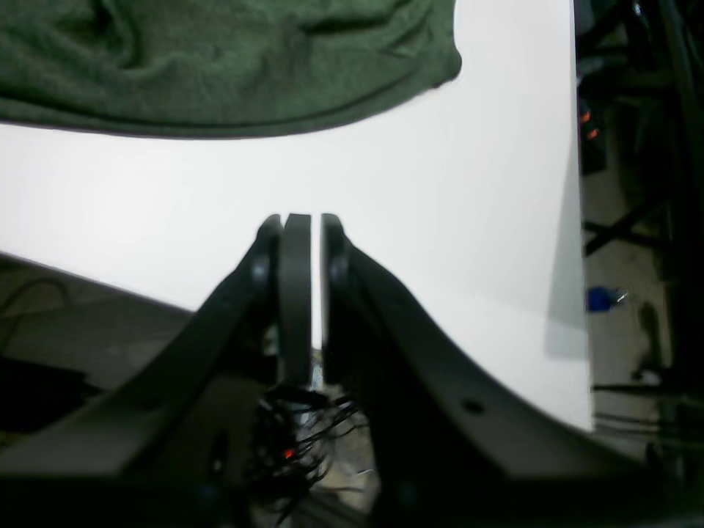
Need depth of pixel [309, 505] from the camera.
~91.2 cm
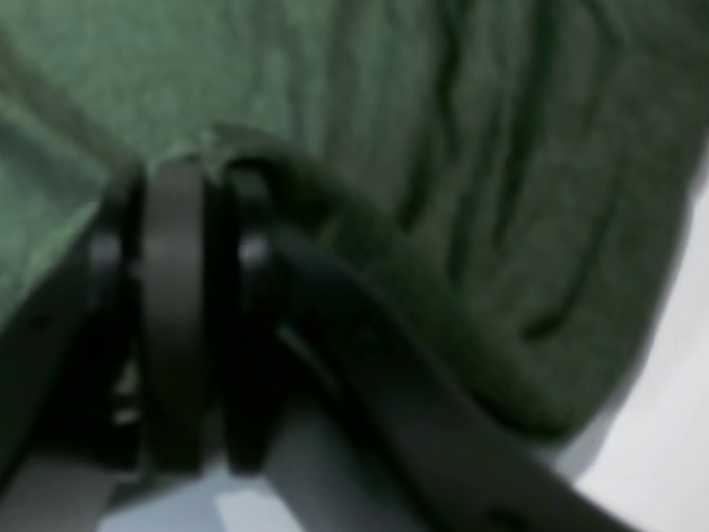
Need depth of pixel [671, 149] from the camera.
~20.1 cm
